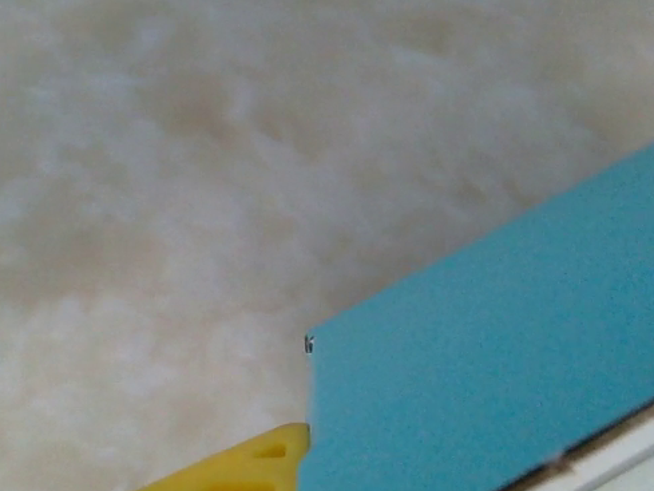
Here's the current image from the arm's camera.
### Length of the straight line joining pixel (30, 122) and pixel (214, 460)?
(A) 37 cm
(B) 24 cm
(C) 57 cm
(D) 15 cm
B

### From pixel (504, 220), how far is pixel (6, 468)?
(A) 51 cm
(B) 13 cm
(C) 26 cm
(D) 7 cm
C

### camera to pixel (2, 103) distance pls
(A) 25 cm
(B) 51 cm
A

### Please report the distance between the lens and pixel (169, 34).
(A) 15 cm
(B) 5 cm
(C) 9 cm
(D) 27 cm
D

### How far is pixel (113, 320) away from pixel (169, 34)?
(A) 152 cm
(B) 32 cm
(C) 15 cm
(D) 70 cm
C

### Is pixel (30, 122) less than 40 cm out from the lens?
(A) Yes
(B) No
A

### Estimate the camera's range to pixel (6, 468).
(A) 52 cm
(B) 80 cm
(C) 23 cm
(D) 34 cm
C

